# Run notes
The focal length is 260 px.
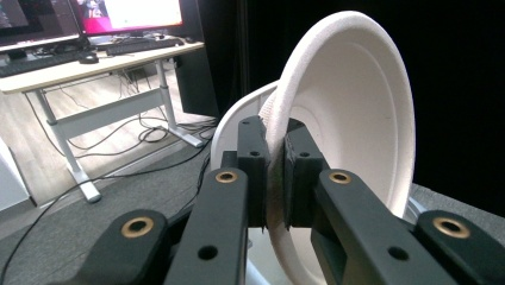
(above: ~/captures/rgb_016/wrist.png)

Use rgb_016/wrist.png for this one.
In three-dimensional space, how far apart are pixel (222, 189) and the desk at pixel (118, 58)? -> 5.1 ft
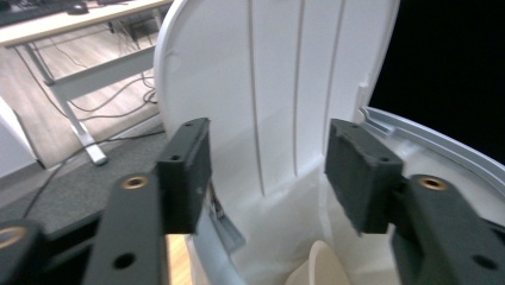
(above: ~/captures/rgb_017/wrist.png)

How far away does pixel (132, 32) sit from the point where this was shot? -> 9.9 ft
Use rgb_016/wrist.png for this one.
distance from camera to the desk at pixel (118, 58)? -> 4.5 ft
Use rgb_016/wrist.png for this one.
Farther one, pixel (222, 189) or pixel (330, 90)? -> Pixel (330, 90)
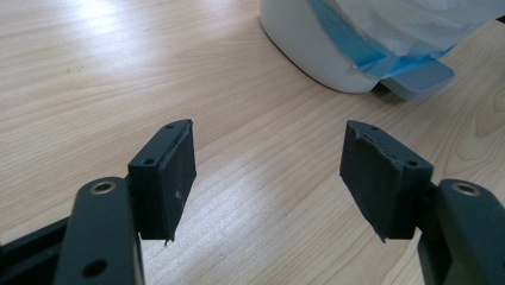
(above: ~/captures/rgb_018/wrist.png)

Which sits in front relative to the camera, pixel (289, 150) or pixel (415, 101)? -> Pixel (289, 150)
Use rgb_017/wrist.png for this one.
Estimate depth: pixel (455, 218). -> 0.2 ft
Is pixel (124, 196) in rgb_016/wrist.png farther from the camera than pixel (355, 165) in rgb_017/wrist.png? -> Yes
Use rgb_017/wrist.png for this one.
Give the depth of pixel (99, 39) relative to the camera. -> 10.1 ft
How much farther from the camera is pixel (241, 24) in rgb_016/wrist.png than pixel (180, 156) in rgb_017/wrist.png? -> 4.2 ft
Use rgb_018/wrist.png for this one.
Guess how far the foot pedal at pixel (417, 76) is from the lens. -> 0.8 ft
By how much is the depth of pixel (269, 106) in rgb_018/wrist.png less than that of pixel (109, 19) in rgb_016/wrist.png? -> 4.3 ft
